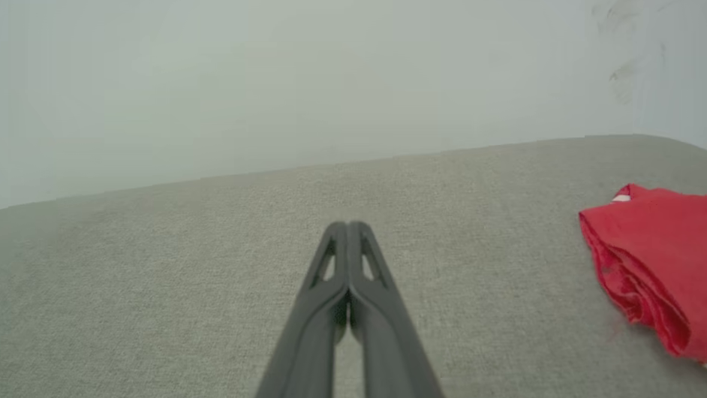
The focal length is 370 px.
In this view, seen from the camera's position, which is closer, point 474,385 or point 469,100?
point 474,385

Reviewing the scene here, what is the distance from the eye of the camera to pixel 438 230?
0.305 m

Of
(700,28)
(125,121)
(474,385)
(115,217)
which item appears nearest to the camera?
(474,385)

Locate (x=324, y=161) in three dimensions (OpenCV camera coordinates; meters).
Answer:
(-0.055, -0.071, 0.687)

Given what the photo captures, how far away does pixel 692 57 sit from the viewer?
559 millimetres

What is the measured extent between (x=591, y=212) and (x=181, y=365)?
313 mm

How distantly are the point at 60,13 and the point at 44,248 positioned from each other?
0.444 m

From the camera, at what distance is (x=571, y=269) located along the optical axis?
0.826 ft

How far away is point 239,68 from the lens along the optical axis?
2.007 feet

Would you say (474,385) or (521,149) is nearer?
(474,385)

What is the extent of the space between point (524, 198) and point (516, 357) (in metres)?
0.170

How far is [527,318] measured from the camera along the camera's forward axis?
22.2 cm

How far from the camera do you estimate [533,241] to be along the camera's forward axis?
28.0 centimetres

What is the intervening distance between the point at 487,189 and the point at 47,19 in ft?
2.459

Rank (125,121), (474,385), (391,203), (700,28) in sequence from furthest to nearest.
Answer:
(125,121) → (700,28) → (391,203) → (474,385)

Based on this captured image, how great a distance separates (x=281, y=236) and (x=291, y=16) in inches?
15.63

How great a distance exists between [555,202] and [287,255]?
0.236 metres

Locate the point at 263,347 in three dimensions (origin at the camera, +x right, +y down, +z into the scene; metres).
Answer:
(-0.058, 0.094, 0.227)

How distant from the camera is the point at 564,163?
38.6cm

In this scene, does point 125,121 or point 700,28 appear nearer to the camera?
point 700,28

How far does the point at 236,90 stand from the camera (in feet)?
2.068

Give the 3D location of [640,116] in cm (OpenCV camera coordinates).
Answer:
(47.4, -13.6, 60.9)

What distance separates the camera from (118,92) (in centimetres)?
64.7
